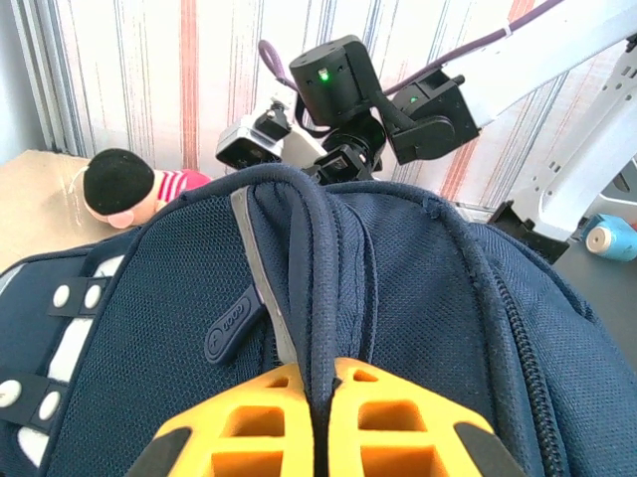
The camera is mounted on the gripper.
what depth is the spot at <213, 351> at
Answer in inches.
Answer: 5.2
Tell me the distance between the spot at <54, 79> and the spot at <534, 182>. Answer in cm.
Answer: 79.3
